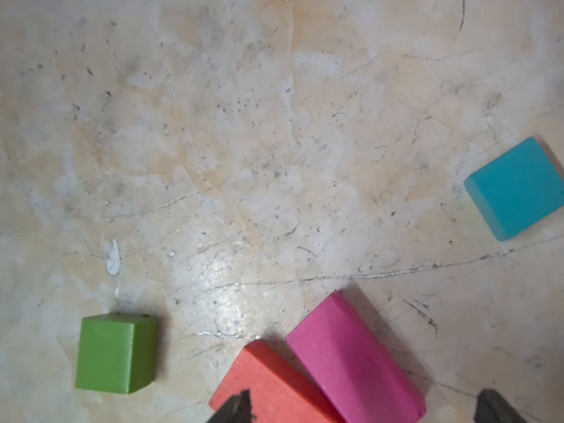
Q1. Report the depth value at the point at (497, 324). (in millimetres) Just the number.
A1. 127

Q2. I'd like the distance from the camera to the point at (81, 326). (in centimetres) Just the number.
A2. 18.2

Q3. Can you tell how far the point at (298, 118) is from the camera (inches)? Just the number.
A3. 6.9

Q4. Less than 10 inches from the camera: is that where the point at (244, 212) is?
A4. yes

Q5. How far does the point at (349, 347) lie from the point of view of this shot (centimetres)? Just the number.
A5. 13.6

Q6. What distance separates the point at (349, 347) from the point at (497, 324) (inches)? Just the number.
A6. 2.7

